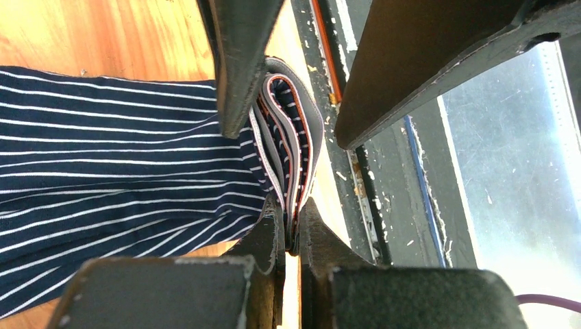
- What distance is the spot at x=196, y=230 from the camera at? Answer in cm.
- The camera is 15.8 centimetres from the spot at x=196, y=230.
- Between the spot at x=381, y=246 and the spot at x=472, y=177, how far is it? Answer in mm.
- 152 millimetres
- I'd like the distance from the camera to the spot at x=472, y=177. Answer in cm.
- Approximately 32.0 centimetres.
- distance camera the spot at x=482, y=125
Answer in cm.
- The camera is 34.9 centimetres from the spot at x=482, y=125.
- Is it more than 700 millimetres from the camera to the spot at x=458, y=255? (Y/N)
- N.
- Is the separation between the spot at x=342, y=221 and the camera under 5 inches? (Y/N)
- N.
